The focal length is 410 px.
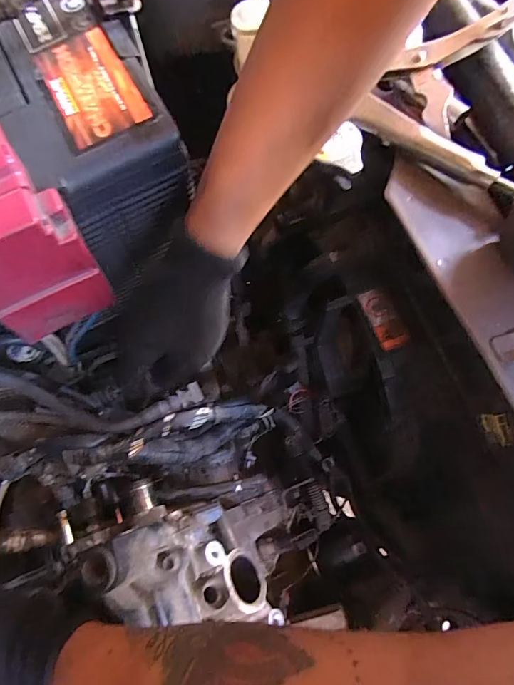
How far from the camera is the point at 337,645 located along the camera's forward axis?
152mm

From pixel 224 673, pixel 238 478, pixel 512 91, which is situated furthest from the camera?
pixel 238 478

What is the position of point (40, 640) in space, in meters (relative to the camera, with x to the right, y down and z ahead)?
(-0.151, 0.209, 0.245)

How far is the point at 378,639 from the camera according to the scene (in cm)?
15.4

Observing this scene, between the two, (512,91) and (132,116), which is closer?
(132,116)

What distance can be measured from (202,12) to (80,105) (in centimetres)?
31.0

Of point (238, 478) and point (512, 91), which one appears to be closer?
point (512, 91)

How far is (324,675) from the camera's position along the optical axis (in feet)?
0.457

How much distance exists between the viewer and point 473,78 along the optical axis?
0.355 metres

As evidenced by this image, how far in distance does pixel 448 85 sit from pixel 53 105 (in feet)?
0.942

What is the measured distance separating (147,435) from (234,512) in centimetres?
17.4

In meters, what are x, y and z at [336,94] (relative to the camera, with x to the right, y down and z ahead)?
(0.043, -0.137, 0.268)

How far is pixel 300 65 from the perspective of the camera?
0.811 feet

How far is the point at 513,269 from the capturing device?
32.5 cm

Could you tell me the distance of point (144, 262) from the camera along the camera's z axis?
362 mm

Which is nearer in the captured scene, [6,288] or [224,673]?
[224,673]

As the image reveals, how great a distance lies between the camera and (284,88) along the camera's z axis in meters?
0.251

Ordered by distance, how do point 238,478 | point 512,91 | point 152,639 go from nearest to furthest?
point 152,639 → point 512,91 → point 238,478

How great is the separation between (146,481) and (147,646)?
211 millimetres

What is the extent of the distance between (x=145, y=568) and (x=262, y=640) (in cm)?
14.2

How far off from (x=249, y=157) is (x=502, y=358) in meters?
0.207

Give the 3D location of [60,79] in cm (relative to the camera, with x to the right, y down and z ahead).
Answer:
(-14.0, -17.6, 30.8)

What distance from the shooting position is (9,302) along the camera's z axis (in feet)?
0.852
